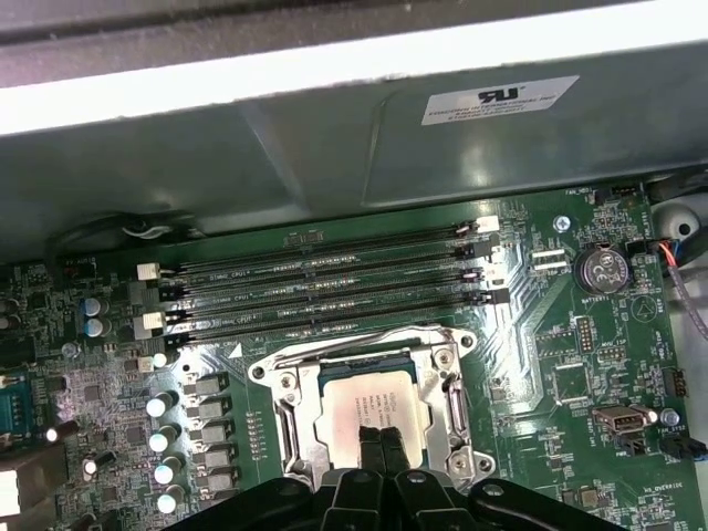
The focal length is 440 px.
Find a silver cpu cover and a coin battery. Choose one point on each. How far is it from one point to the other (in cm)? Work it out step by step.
Silver cpu cover: pixel (285, 399), depth ≈ 19.2 cm
Coin battery: pixel (604, 268), depth ≈ 19.5 cm
Gap across the image ≈ 15.4 cm
Depth gap = 19.5 - 19.2 = 0.3 cm
Distance = √(gap across the image² + depth gap²) = √(15.4² + 0.3²) = 15.4 cm
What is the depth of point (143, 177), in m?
0.12
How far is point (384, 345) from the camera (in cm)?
19.4
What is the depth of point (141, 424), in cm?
19.3
